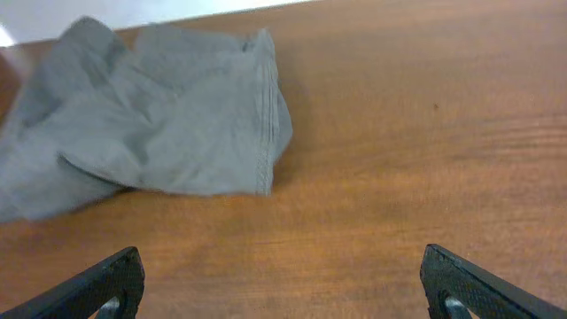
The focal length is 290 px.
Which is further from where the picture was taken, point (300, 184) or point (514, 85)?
point (514, 85)

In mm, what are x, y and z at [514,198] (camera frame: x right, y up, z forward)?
(187, -32, 232)

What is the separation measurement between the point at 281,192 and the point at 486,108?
0.236 meters

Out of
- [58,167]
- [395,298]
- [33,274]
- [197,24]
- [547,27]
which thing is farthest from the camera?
[197,24]

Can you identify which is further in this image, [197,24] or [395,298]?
[197,24]

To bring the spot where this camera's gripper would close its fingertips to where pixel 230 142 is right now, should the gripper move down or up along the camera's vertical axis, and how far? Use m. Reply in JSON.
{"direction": "up", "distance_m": 0.048}

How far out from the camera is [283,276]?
0.703 ft

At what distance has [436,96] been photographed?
1.061 feet

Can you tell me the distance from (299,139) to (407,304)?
176 mm

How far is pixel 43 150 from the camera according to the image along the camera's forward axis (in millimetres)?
223

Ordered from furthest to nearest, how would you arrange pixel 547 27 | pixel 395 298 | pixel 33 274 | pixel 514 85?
pixel 547 27 > pixel 514 85 > pixel 33 274 > pixel 395 298

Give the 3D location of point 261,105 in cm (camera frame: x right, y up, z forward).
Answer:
(-2.1, 5.1, 26.5)

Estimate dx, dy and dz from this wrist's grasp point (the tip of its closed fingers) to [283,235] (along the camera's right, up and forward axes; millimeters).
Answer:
(0, -28, 140)

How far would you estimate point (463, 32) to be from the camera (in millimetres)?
404

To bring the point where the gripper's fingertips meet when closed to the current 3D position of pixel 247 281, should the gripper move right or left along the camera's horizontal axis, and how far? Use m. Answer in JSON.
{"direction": "left", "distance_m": 0.027}

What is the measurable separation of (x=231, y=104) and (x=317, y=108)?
0.380 feet

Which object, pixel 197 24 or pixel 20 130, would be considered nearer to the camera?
pixel 20 130

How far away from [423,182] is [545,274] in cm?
9.9

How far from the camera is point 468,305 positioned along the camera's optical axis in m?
0.073

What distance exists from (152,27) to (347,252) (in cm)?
35.4

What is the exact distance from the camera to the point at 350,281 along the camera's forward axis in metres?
0.206

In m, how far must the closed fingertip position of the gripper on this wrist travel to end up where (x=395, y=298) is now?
0.140

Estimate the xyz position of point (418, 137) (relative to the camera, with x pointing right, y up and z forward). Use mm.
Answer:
(134, 22, 286)

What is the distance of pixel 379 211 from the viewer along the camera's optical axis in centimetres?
24.0

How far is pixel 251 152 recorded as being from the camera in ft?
0.775

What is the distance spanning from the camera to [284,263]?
0.221 metres

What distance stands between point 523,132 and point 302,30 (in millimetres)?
332
